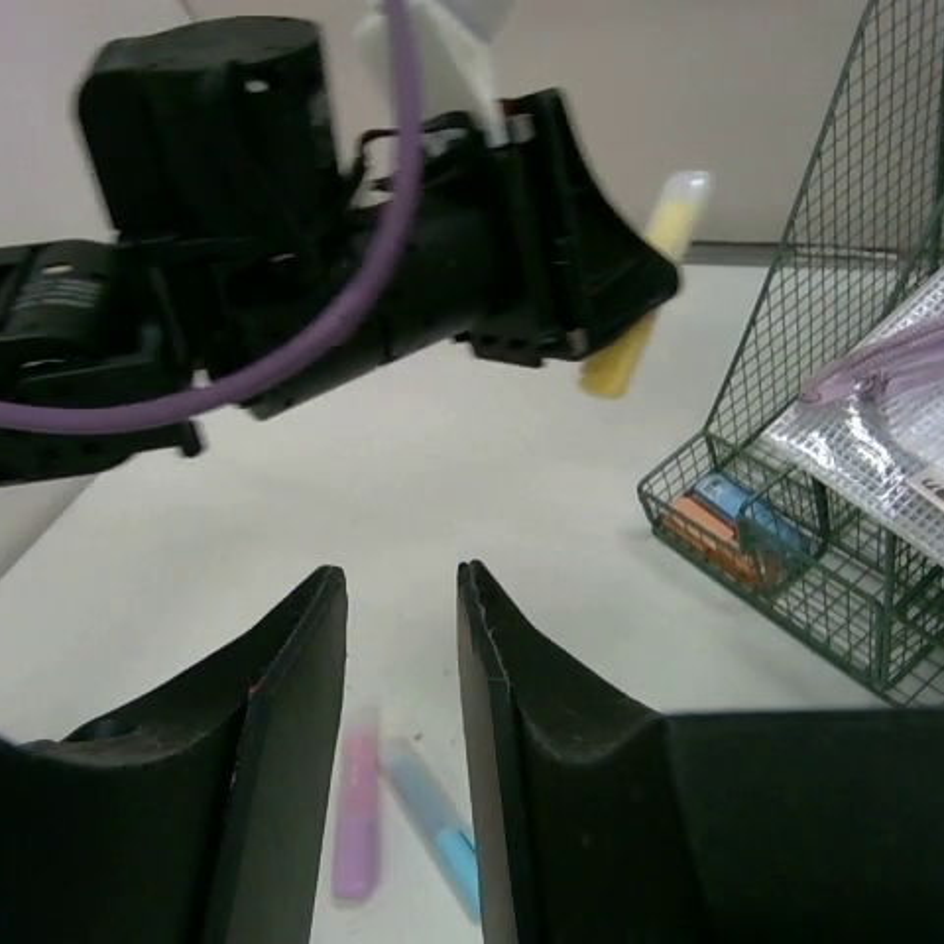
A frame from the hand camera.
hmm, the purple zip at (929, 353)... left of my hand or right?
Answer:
Right
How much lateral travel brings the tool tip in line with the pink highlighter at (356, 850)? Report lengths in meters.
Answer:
Left: 0.036 m
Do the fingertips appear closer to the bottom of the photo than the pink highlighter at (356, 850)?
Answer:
Nope
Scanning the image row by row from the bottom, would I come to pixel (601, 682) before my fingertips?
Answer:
Yep
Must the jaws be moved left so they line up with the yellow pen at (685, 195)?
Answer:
Nope
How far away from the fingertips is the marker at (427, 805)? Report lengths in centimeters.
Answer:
About 35.8 cm
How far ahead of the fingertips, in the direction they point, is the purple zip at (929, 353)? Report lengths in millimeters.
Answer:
About 97 mm
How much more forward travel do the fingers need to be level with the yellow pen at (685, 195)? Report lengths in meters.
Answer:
About 0.252 m
